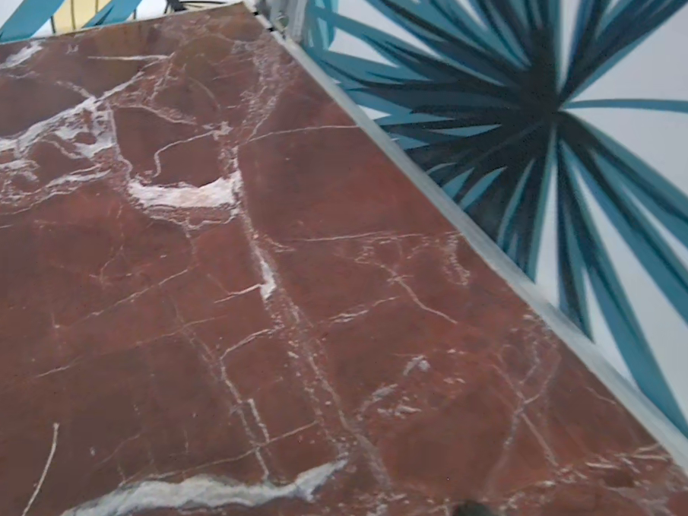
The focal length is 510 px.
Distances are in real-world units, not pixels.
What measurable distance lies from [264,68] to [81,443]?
0.907 feet

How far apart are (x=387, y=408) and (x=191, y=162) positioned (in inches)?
6.52

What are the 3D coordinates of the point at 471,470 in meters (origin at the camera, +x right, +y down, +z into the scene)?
(0.045, 0.076, 0.225)

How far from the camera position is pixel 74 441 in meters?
0.182

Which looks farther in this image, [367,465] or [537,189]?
[537,189]

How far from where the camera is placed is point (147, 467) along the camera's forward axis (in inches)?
7.30

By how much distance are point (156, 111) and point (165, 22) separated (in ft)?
0.374

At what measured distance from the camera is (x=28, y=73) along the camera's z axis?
31.0 centimetres

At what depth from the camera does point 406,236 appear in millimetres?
296

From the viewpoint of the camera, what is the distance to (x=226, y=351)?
0.736 ft

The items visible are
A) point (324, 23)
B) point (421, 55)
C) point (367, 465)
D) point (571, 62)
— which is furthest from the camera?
point (324, 23)

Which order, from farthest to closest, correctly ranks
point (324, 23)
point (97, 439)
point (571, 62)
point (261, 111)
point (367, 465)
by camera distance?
point (324, 23)
point (261, 111)
point (571, 62)
point (367, 465)
point (97, 439)

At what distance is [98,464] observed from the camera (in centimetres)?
18.0

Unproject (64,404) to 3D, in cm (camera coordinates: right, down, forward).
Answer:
(-11.2, 5.7, 18.8)

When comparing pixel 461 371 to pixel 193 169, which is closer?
pixel 461 371

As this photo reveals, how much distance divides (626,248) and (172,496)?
25.4 centimetres

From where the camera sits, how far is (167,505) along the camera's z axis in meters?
0.180

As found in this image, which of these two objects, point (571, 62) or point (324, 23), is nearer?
point (571, 62)

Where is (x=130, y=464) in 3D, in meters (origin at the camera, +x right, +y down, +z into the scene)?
(-0.081, 0.074, 0.184)

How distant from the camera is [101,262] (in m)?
0.233

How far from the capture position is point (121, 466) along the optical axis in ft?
0.597

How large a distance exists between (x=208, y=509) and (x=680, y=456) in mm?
189

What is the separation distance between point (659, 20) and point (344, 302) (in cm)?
17.8
